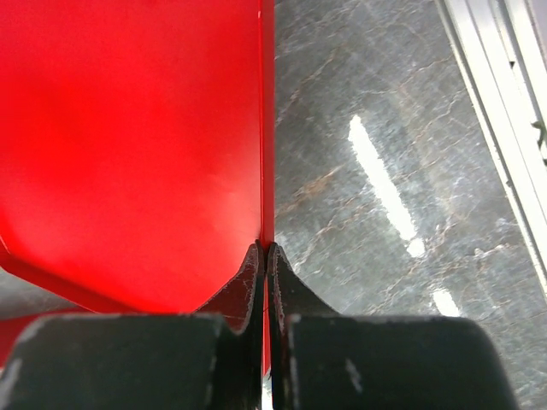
camera-to-spot at (252,136) distance: 14.7 cm.
the spot at (279,32) distance from viewpoint: 19.4 cm.
camera range to the spot at (211,64): 14.5 cm.
the spot at (373,158) observed depth: 21.5 cm.
nearer the camera, the spot at (108,347) or the spot at (396,252): The spot at (108,347).
viewer distance to the spot at (342,172): 22.1 cm.
